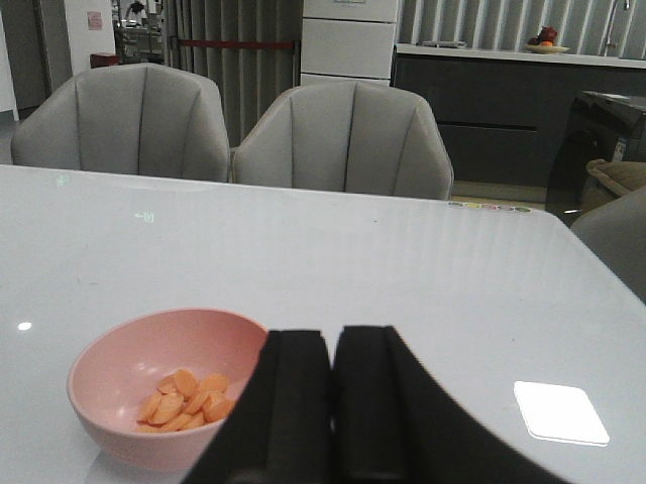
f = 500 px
What's the camera's distance to the point at column 284, row 128?
Options: 55.0 centimeters | 235.2 centimeters | 113.8 centimeters | 486.3 centimeters
Answer: 113.8 centimeters
What's the z-distance of the point at column 156, row 417 from the camera?
Options: 34.8 centimeters | 74.4 centimeters
Answer: 34.8 centimeters
How much distance lies between the point at column 353, row 136 and the point at column 417, row 234, point to point?
Options: 25.3 centimeters | 50.0 centimeters
Answer: 50.0 centimeters
Camera distance of the point at column 306, row 117?
Options: 332.0 centimeters | 195.5 centimeters | 115.2 centimeters | 67.8 centimeters
Answer: 115.2 centimeters
Tell me how far into the scene the point at column 123, row 383 sits, measured from the camera.
Options: 55.6 centimeters | 36.2 centimeters
Answer: 36.2 centimeters
Between the point at column 417, row 234 and the point at column 353, row 136, which is further from where the shot was taken?
Options: the point at column 353, row 136 | the point at column 417, row 234
Answer: the point at column 353, row 136
